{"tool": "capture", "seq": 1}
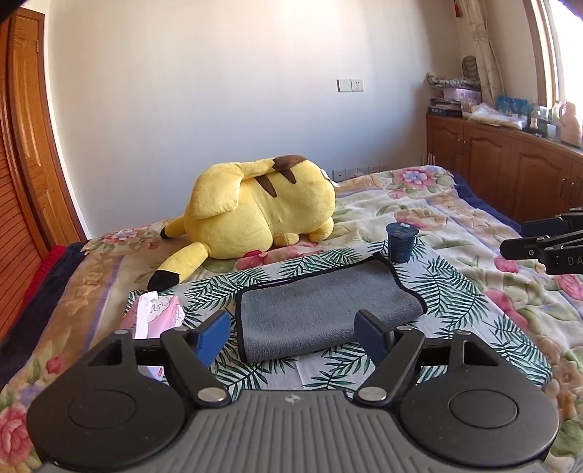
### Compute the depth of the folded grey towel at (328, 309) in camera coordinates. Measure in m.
0.43

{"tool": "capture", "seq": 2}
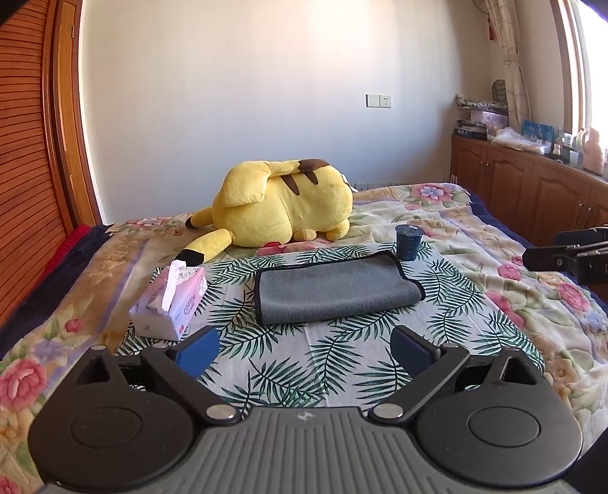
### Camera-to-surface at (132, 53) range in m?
1.13

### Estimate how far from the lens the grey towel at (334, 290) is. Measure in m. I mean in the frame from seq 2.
0.52

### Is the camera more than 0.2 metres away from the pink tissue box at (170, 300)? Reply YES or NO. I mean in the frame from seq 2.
YES

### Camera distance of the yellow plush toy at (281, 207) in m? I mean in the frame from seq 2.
0.73

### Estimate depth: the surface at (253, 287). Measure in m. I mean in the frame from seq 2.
0.56

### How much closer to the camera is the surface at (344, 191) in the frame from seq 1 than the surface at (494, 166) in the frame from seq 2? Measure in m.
0.41

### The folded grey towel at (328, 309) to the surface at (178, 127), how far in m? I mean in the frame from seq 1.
1.46

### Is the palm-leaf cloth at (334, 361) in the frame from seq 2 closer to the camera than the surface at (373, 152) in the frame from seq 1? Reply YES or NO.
YES

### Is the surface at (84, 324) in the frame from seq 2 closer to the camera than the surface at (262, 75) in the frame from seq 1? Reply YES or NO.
YES

